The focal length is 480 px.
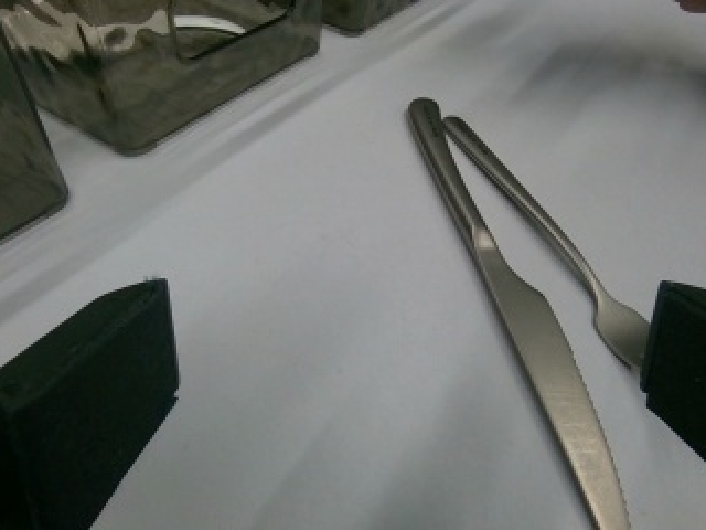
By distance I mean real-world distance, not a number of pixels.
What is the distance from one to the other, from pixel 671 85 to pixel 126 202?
35.4 centimetres

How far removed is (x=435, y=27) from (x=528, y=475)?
1.028ft

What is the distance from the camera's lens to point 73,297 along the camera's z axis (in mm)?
165

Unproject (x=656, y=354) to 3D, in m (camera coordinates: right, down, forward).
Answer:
(0.050, 0.015, 0.077)

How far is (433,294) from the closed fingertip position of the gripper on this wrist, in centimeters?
7.1

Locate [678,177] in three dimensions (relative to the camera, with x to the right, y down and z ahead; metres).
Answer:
(0.176, -0.047, 0.252)

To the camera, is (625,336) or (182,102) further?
(182,102)

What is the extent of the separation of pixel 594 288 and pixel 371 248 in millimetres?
91

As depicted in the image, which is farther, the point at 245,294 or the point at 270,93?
the point at 270,93

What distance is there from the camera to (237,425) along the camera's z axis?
142mm

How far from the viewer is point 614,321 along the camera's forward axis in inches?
7.06

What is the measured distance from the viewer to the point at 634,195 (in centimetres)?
23.7

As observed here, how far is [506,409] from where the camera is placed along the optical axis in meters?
0.154

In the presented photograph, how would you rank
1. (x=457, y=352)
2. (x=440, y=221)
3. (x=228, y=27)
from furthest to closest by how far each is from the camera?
(x=228, y=27) > (x=440, y=221) > (x=457, y=352)

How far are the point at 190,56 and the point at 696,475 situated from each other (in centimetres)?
24.9

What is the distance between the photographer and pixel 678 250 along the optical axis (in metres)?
0.213

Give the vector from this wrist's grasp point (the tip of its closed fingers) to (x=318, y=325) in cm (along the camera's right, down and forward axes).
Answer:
(-2.5, 1.4, 5.5)

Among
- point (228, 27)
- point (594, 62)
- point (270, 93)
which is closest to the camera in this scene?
point (270, 93)

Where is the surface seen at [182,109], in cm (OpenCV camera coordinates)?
(-7.9, -7.2, 22.4)

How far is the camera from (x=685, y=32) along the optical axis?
0.393 meters

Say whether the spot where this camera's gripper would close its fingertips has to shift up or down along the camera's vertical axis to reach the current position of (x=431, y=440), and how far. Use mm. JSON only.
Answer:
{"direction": "down", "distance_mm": 46}

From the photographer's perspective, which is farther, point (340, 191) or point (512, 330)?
point (340, 191)

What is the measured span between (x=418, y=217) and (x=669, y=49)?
1.004 ft

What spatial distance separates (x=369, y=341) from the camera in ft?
0.544

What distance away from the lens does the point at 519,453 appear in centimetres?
14.5

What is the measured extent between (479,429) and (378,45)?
0.260m

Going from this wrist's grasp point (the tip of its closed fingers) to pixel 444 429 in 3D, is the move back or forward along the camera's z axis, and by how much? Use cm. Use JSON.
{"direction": "forward", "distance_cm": 3.4}
